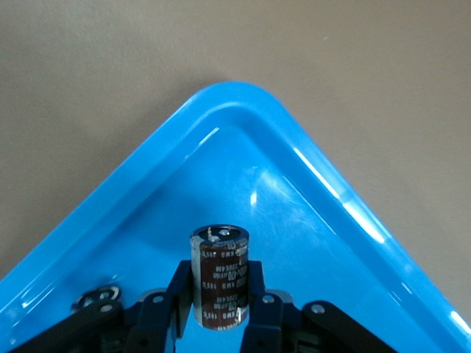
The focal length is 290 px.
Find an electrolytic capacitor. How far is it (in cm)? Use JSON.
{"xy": [220, 278], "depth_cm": 13.5}
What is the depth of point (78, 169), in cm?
18.1
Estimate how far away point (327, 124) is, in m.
0.196
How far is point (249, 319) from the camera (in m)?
0.105
